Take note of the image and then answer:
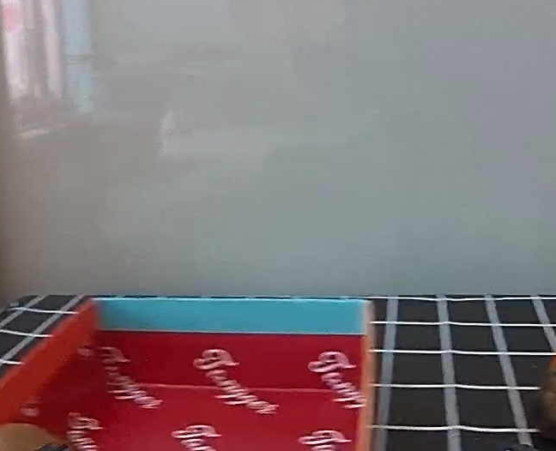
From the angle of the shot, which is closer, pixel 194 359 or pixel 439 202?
pixel 194 359

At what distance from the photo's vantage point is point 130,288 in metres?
0.592

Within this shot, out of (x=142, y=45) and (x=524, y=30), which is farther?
(x=142, y=45)

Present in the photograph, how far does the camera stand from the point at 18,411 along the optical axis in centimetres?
28.0

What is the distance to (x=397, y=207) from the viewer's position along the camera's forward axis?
1.740 feet

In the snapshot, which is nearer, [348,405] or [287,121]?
[348,405]

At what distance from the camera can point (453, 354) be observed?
40.4 centimetres

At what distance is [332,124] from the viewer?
0.525 m

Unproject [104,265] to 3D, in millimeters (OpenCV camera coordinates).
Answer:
(-164, 36, 592)

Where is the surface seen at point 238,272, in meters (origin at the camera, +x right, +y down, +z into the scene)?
(-0.035, 0.041, 0.570)

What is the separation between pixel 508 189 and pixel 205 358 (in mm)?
293

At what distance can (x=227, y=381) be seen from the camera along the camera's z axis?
37.2 cm

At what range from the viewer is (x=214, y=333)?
0.368 m

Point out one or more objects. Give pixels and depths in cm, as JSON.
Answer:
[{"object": "shallow open box", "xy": [238, 433], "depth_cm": 32.6}]

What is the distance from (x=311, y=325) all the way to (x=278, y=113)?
0.758 ft

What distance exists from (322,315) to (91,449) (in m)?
0.146

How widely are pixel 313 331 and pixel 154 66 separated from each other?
0.981 feet

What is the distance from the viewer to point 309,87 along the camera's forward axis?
522 millimetres
